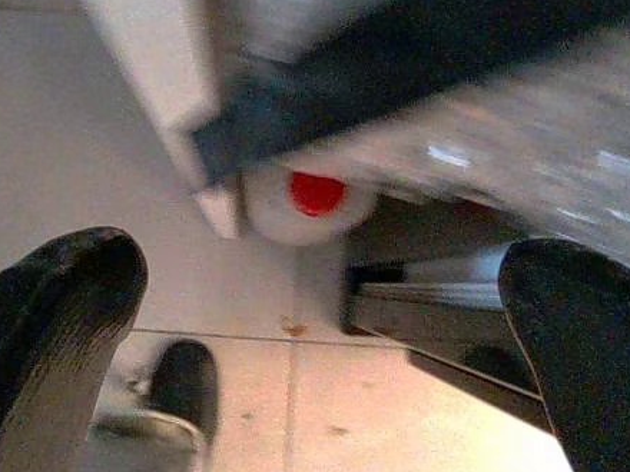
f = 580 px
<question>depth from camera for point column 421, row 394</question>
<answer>roughly 26.3 inches</answer>
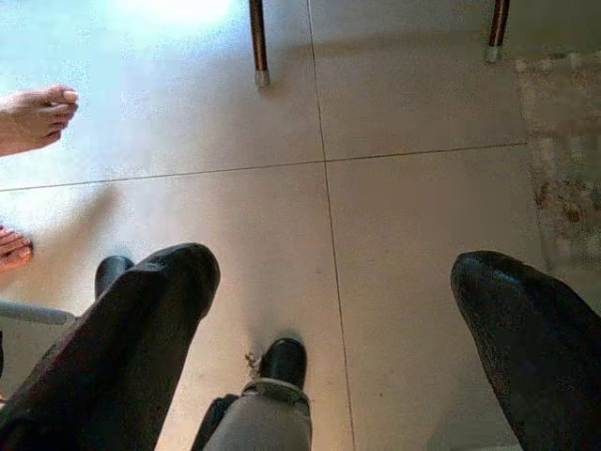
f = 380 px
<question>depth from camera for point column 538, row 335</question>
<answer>roughly 2.7 inches</answer>
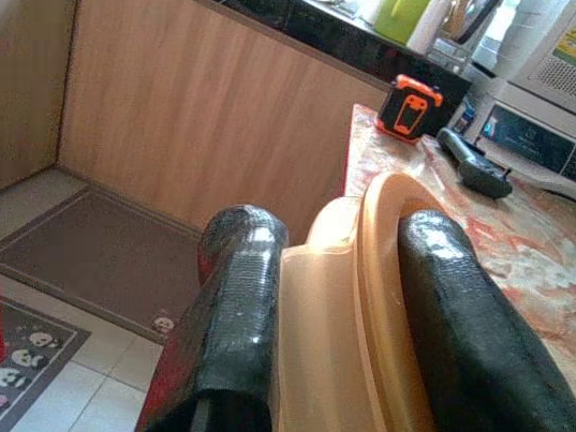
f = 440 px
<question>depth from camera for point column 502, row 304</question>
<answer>roughly 2.5 inches</answer>
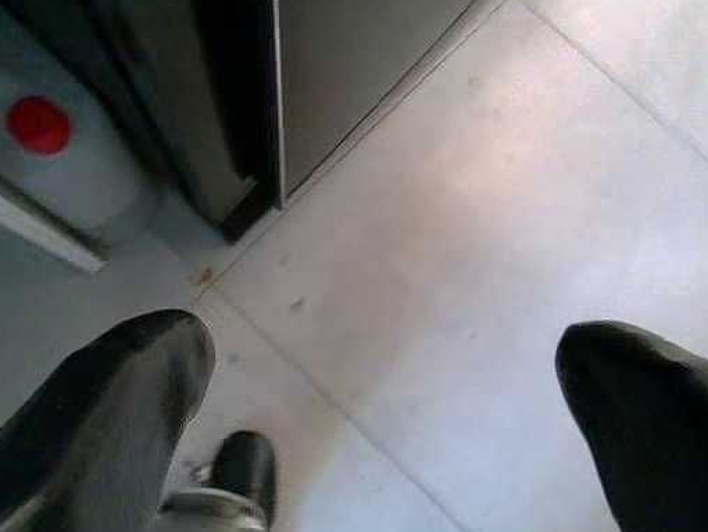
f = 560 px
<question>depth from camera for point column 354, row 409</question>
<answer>roughly 25.5 inches</answer>
